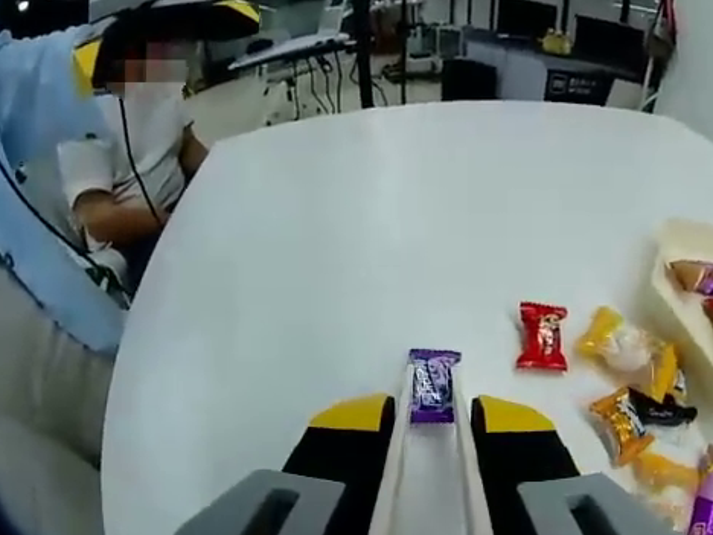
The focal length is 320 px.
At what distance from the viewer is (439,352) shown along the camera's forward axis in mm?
159

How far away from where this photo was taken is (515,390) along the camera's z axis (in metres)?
0.15

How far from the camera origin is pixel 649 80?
1.25m

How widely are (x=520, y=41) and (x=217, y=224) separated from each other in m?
2.70

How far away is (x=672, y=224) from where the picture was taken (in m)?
0.18

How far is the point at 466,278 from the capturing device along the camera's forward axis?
0.707ft

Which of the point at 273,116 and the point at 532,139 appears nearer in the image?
the point at 532,139

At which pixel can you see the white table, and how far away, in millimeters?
(374, 224), 273 millimeters

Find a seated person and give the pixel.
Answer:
(147, 133)

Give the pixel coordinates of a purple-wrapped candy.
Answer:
[433, 386]

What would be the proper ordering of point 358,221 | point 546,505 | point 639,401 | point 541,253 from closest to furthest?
point 546,505 → point 639,401 → point 541,253 → point 358,221

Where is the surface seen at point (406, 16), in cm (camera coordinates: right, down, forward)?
(29.6, -211.3, 208.8)

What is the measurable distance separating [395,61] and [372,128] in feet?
13.70

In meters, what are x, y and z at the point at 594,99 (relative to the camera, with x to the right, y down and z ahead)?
(1.533, -1.138, 1.490)

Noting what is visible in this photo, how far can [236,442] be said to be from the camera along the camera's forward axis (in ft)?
0.51

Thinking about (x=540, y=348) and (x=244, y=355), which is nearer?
(x=540, y=348)

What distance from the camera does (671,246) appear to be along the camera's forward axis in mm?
180

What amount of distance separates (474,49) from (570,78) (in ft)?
3.26

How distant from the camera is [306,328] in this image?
20.5cm

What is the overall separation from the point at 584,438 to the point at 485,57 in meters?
2.73
